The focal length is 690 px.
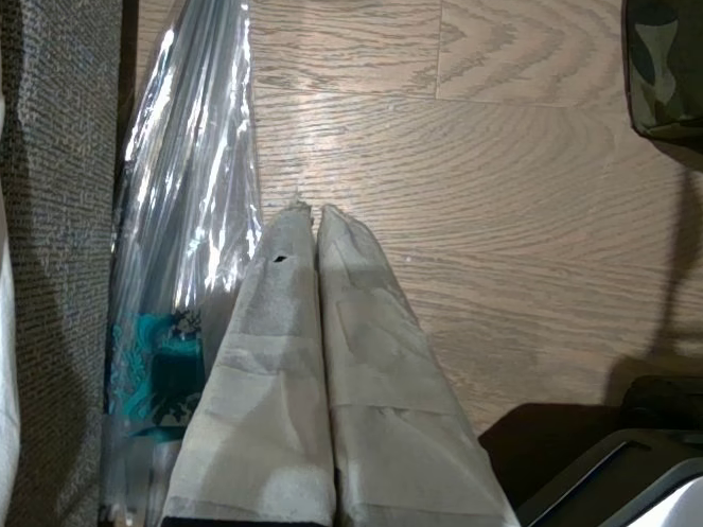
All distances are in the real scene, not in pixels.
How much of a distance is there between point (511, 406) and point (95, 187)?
16.49 inches

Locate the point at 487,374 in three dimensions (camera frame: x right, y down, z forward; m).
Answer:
(0.119, 0.100, 0.643)

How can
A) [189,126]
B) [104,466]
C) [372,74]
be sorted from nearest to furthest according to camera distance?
[104,466], [189,126], [372,74]

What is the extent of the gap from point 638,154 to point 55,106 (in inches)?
20.11

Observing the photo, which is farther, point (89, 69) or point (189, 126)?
point (189, 126)

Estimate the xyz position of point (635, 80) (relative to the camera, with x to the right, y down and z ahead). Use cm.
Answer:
(24.0, -15.8, 63.1)

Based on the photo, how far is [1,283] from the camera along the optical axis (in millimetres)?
254

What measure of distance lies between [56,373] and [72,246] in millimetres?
71

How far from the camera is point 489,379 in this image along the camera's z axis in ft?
2.109

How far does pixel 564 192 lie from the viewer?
2.105 feet

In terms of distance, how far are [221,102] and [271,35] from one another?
0.270 feet

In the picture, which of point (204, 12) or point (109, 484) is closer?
point (109, 484)

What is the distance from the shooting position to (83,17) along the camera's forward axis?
14.42 inches

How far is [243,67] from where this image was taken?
580 mm

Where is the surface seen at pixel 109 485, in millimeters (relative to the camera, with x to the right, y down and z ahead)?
(-187, 172, 510)

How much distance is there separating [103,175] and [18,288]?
0.164 m

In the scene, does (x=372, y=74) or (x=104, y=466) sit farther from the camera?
(x=372, y=74)

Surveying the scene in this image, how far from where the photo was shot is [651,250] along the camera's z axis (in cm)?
65.4

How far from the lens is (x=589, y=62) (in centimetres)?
63.8

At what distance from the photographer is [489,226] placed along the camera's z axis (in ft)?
2.085

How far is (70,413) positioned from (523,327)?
16.13 inches

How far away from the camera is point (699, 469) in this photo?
0.391 metres

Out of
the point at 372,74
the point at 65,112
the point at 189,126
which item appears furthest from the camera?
the point at 372,74
